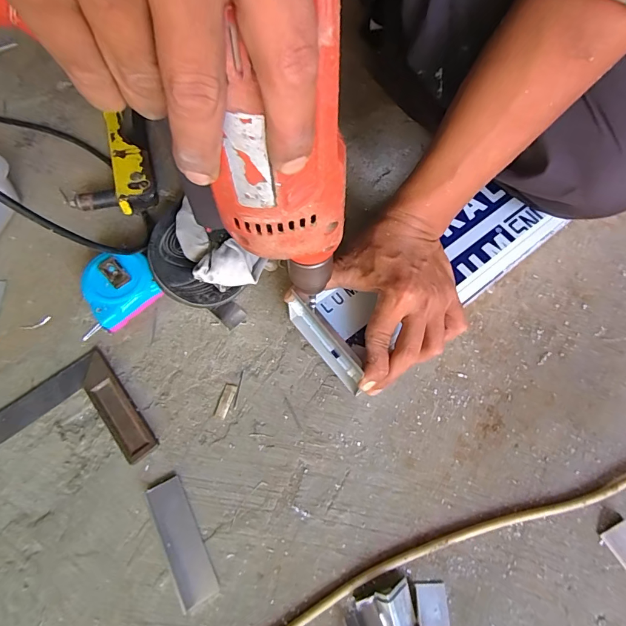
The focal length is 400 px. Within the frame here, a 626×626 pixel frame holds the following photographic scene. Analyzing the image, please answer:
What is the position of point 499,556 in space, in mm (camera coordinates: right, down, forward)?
(156, 203, 324)

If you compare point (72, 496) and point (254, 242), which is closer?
point (254, 242)

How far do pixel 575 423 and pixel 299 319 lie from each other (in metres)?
0.282

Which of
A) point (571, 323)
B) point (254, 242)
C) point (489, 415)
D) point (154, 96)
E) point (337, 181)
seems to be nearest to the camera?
point (154, 96)

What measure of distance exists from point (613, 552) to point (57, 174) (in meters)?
0.681

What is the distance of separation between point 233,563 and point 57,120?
54.8 centimetres

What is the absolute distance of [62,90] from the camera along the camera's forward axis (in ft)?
1.774

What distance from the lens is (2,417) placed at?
1.198 feet

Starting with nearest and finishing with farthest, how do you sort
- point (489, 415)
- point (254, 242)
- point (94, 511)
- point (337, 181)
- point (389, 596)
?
point (337, 181)
point (254, 242)
point (389, 596)
point (94, 511)
point (489, 415)

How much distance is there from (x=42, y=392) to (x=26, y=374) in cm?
2.6

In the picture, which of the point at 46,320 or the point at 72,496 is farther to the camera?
the point at 46,320

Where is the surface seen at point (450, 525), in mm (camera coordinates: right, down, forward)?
(119, 183, 336)

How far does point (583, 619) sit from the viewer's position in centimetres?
30.6

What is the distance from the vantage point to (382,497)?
0.343 m

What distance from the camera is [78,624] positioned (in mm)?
307

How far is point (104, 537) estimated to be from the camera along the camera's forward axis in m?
0.330

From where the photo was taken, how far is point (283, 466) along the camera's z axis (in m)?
0.352

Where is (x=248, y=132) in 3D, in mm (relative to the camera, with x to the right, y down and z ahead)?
(-27, -76, 168)

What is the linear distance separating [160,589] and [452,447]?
0.269 m

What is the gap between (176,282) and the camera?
0.377 m

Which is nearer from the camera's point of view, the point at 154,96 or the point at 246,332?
the point at 154,96

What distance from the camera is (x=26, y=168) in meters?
0.480

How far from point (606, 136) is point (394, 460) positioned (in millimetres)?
311
